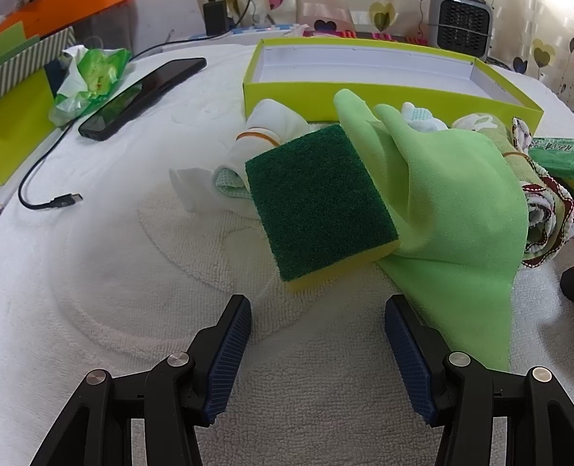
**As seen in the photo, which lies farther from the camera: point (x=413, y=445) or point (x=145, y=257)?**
Point (x=145, y=257), I'd say.

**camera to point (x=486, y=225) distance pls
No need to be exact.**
About 102 mm from the camera.

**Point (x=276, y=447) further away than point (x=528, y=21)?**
no

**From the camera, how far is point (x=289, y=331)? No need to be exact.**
About 117 mm.

